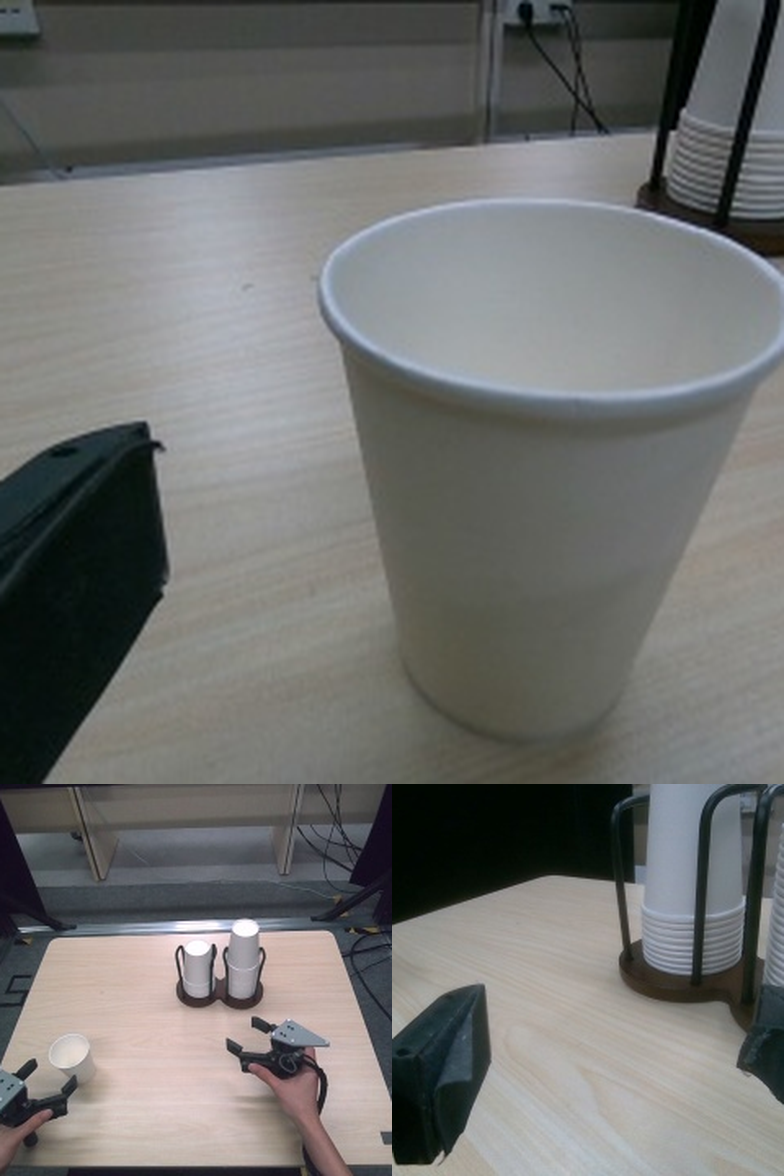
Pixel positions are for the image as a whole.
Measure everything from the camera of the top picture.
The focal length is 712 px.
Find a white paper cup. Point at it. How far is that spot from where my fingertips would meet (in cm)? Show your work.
Where the fingertips would meet: pixel (511, 439), depth ≈ 11.4 cm
White paper cup: pixel (560, 458), depth ≈ 9.4 cm
Ahead = object depth - fingertip depth = 9.4 - 11.4 = -2.0 cm
Right of the fingertips ≈ 0.5 cm
Down from the fingertips ≈ 0.1 cm
Distance = √(ahead² + right² + down²) = √((-2.0)² + 0.5² + 0.1²) = 2.1 cm
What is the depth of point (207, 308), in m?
0.292
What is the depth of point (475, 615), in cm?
11.9
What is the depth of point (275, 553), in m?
0.179
